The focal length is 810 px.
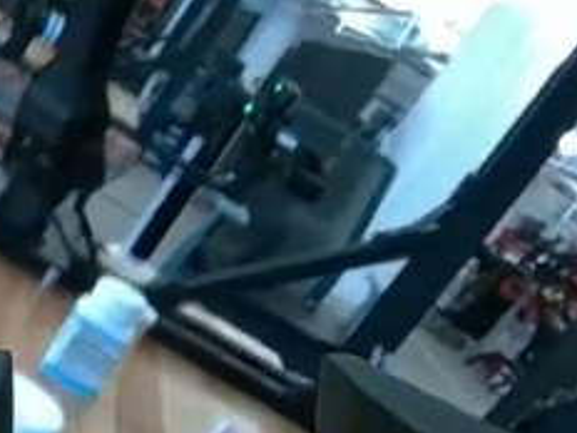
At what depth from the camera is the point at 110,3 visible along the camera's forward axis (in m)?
0.684

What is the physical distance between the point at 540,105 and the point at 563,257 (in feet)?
13.501

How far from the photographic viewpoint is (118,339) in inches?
22.52

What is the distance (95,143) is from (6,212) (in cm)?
10.9

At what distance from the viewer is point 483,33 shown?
12.687ft

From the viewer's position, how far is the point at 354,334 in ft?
2.734

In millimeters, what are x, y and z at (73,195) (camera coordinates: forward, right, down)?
(779, -213, -22)

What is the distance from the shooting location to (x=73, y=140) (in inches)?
28.51

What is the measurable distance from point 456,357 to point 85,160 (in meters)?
4.246

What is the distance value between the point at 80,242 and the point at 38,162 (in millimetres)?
95

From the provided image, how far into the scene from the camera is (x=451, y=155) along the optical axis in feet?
12.500

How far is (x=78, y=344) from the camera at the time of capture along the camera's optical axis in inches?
22.46

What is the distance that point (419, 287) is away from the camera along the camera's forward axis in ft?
2.707

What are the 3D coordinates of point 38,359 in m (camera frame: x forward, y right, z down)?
(0.589, -0.190, 0.109)

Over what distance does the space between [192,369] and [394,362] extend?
199mm

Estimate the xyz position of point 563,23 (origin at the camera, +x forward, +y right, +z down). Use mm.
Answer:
(4136, 1230, -887)

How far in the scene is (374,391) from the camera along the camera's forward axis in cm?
9.4
